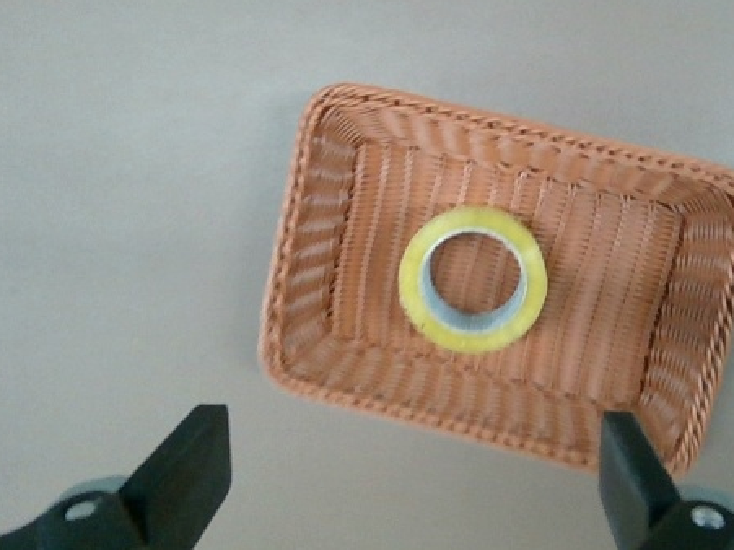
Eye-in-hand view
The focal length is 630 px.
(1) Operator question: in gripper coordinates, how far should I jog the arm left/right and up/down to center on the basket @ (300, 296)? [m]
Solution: left: 0.117 metres; down: 0.041 metres
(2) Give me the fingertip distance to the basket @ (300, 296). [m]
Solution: approximately 0.369 metres
